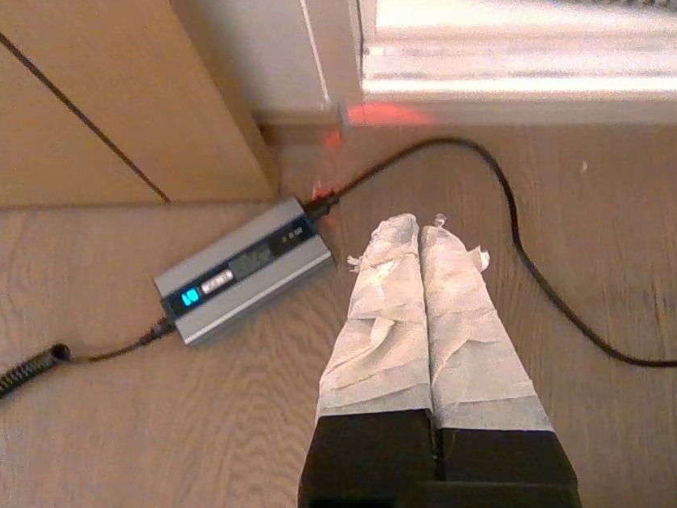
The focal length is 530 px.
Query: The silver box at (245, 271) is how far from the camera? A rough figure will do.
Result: approx. 72 cm
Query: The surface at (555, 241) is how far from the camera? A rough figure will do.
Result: approx. 73 cm
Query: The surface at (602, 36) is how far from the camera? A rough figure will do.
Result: approx. 74 cm
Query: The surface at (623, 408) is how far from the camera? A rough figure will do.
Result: approx. 65 cm
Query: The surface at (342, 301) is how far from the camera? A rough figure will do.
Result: approx. 73 cm
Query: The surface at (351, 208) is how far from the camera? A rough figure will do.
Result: approx. 78 cm
